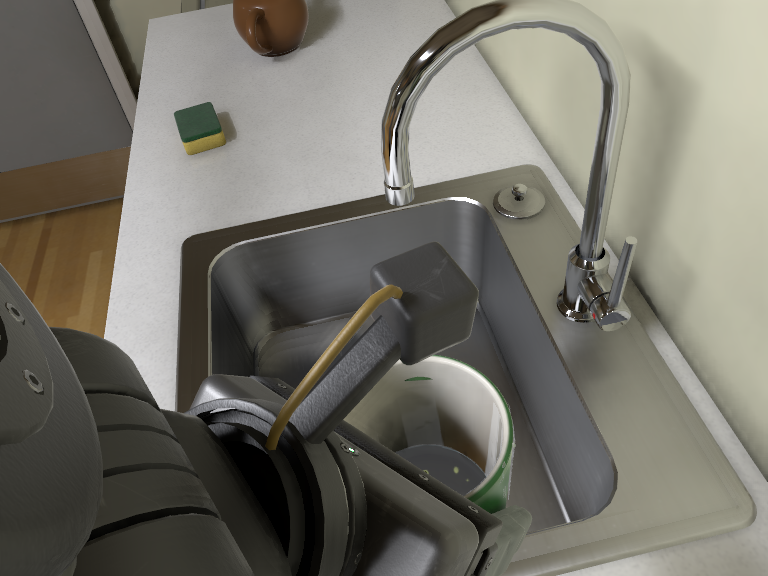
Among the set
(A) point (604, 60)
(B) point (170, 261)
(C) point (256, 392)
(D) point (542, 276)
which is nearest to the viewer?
(C) point (256, 392)

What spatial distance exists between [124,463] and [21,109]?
2.484 meters

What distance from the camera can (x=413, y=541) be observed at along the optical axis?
0.613 feet

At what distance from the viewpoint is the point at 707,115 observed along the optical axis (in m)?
0.539

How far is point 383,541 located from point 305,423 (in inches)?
1.75

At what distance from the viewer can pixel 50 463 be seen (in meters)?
0.072

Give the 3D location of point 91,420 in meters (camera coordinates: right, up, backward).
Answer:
(-0.041, -0.019, -0.091)

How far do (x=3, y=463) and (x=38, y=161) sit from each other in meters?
2.634

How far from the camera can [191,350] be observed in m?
0.740

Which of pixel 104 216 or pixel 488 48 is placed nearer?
pixel 488 48

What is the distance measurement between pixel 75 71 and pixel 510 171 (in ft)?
5.983

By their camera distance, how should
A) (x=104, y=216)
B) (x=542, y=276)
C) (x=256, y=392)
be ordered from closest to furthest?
(x=256, y=392) < (x=542, y=276) < (x=104, y=216)

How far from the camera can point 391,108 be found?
496mm

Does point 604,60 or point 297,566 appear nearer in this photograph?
point 297,566

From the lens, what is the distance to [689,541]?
0.538m

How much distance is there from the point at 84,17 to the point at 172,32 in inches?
34.96

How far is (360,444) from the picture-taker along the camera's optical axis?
234 millimetres

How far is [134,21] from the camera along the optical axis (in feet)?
7.139

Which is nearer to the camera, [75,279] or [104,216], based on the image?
[75,279]

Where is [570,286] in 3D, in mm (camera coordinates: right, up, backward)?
(199, 2, -688)

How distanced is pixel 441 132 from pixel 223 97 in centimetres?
41.4

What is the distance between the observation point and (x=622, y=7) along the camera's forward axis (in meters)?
0.636

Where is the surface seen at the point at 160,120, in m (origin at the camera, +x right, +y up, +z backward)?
(-0.386, 0.289, -1.112)
